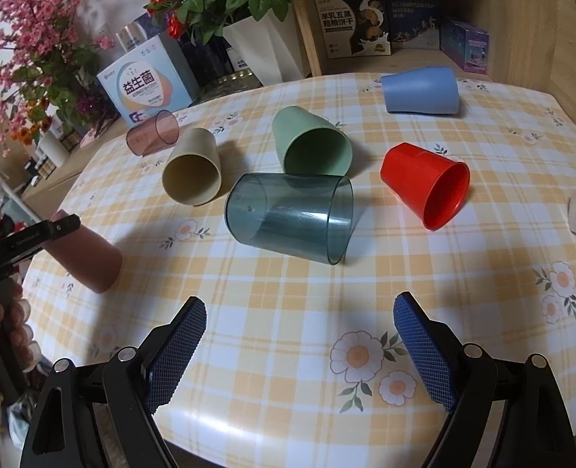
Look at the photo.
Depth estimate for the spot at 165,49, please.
18.9 inches
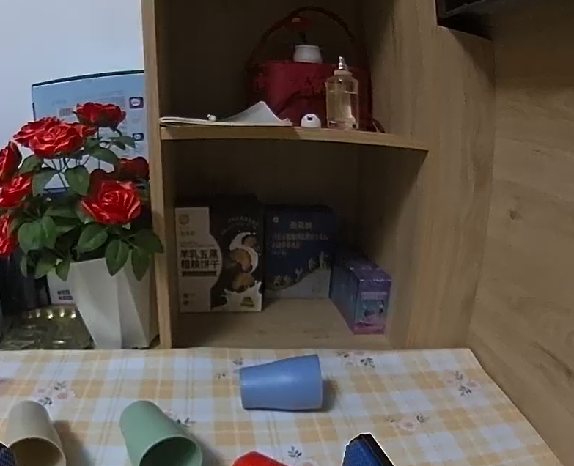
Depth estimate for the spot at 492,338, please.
27.8 inches
